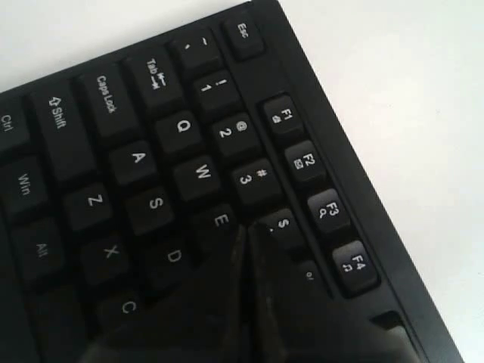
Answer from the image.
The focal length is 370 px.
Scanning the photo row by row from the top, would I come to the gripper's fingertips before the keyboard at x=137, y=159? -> no
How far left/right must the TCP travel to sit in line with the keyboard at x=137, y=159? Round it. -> 4 cm to the left
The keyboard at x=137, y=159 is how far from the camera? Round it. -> 13 cm
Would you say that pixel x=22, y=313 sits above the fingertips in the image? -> no
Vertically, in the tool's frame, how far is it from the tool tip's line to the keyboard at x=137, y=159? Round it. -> 3 cm up
